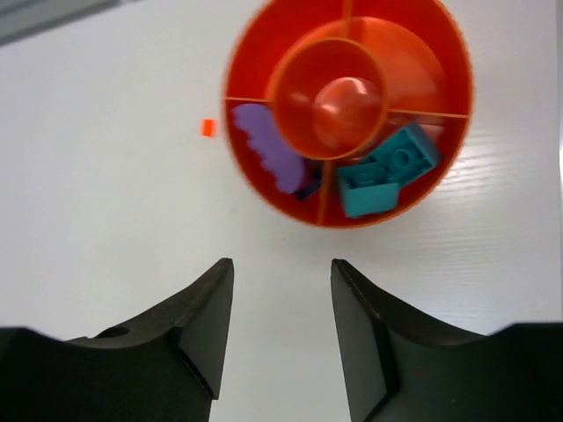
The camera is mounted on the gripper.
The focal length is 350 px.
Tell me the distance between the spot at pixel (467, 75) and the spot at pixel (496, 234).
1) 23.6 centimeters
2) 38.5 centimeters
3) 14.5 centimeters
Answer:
3
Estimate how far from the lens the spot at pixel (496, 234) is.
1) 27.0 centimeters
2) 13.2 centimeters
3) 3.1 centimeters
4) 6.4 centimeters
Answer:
1
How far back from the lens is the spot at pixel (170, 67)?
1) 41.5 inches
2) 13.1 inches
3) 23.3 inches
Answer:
2
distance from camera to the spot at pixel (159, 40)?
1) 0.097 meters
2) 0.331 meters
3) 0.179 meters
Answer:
2
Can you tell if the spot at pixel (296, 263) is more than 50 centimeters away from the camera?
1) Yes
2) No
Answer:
2
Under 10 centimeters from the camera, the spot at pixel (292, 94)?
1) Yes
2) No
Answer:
2
